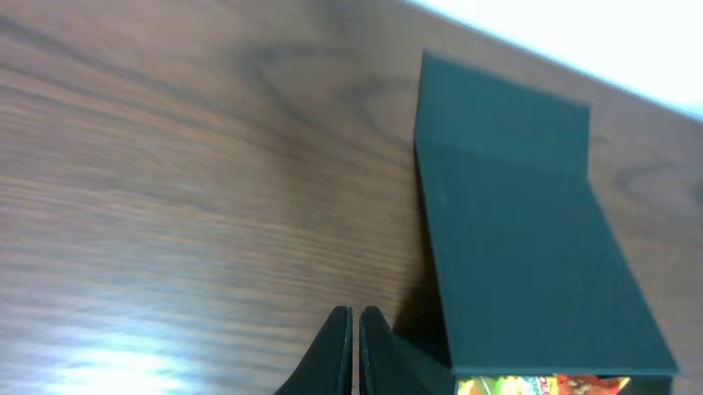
farther object (the spot at (x=179, y=61) | the spot at (x=635, y=212)) - the spot at (x=635, y=212)
the spot at (x=176, y=212) depth value - 24.0 centimetres
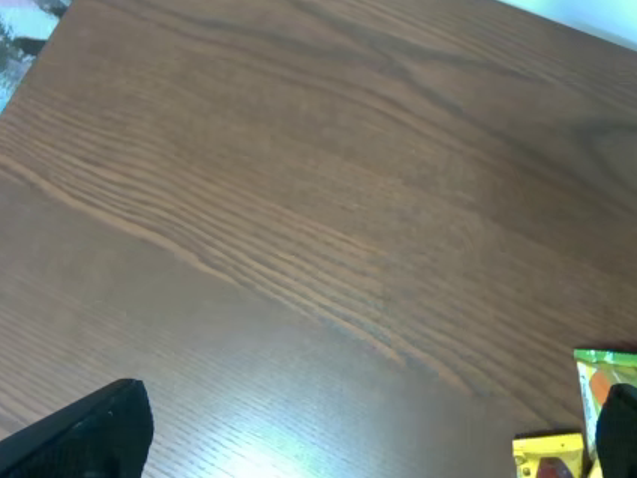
farther object (the spot at (x=418, y=20) | the spot at (x=404, y=390)) - the spot at (x=418, y=20)
the spot at (x=202, y=199) depth value - 46.4 centimetres
